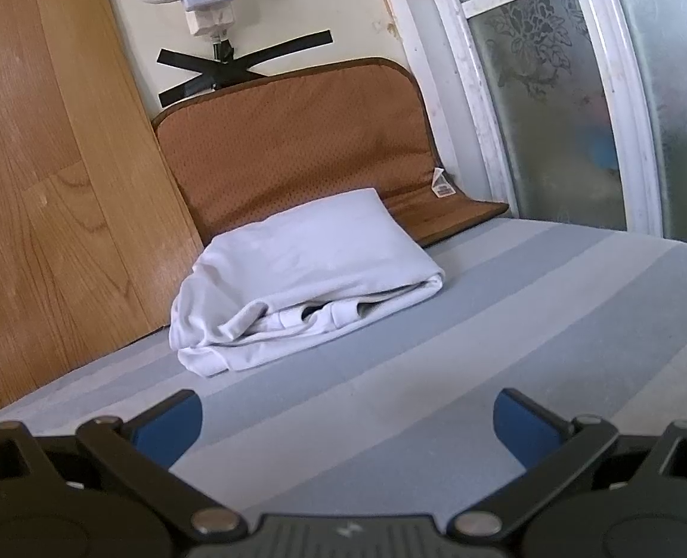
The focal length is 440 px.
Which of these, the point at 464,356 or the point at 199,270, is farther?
the point at 199,270

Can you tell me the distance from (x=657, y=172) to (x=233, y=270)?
1.284 feet

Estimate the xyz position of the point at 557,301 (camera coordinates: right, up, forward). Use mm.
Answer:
(147, -15, 279)

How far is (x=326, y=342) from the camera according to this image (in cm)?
32.8

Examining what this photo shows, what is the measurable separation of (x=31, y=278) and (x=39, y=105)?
184 millimetres

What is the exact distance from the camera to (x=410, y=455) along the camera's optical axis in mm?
198

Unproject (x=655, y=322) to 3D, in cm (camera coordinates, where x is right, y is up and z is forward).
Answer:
(18.8, -2.5, 21.8)

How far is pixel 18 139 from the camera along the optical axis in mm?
353

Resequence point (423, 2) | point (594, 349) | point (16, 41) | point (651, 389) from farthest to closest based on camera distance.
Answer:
point (423, 2)
point (16, 41)
point (594, 349)
point (651, 389)

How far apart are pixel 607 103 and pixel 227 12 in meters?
0.40

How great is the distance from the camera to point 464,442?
19.3 centimetres

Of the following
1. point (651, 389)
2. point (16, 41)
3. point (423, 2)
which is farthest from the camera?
point (423, 2)

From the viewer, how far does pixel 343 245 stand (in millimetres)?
326

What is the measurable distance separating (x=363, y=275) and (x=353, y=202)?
0.10 meters

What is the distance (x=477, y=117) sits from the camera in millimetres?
475

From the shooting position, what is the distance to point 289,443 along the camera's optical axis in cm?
23.2

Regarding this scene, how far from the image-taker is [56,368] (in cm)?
41.0

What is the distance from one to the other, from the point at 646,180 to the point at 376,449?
34.9 cm

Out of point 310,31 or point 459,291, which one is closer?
point 459,291

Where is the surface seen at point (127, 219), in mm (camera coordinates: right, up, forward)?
(-224, 63, 417)

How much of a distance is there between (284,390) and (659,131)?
390 mm

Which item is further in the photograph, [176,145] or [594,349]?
[176,145]

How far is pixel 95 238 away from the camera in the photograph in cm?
40.9
